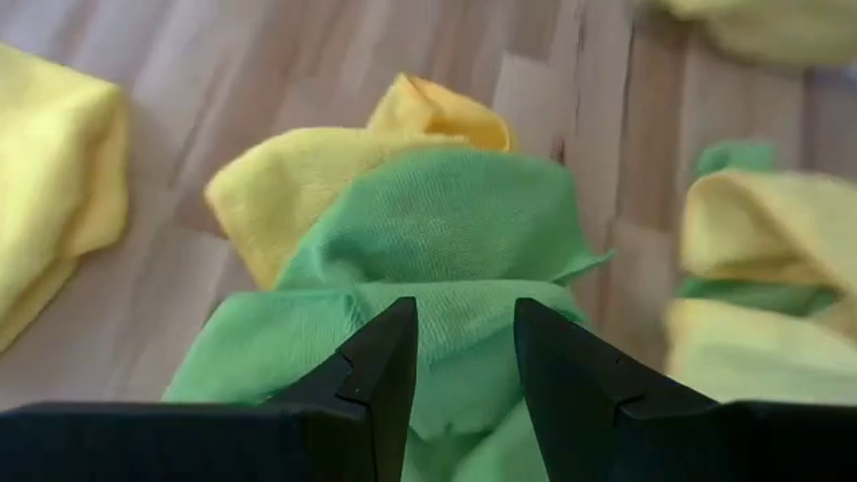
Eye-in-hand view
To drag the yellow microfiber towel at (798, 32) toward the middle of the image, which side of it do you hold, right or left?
left
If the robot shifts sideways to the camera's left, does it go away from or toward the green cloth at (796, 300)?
away from
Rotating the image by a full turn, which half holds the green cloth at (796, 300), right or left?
right
